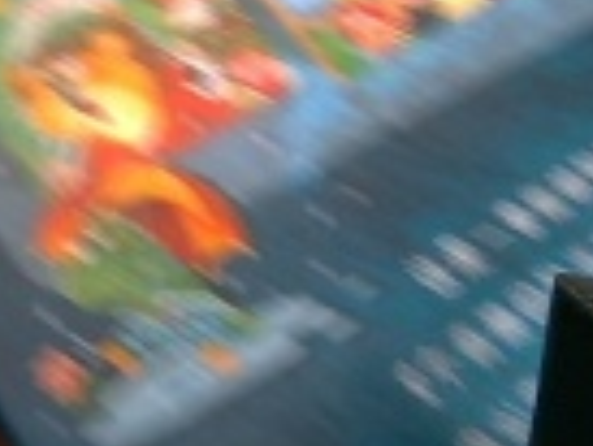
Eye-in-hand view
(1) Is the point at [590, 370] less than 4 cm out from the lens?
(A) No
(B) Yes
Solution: A
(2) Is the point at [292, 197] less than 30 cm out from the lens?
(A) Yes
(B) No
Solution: A
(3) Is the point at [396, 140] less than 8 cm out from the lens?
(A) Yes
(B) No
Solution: B
